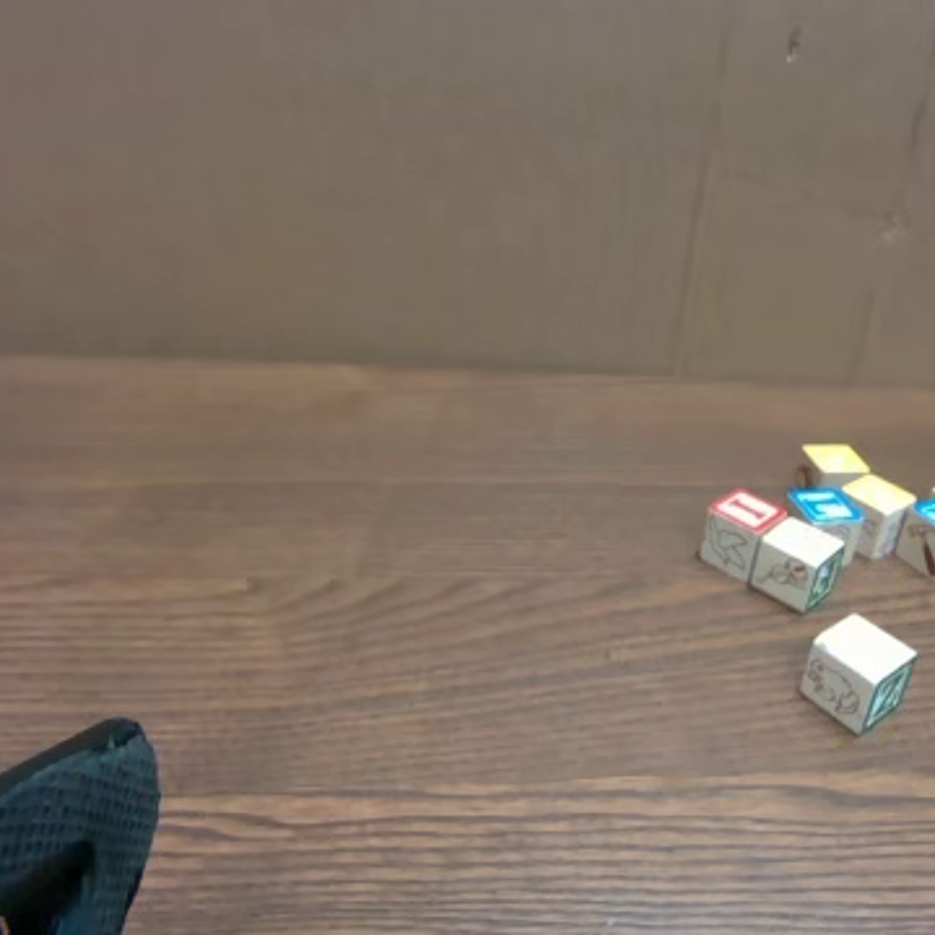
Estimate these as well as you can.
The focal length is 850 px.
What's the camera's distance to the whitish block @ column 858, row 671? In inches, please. 13
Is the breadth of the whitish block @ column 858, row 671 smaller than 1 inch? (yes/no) no
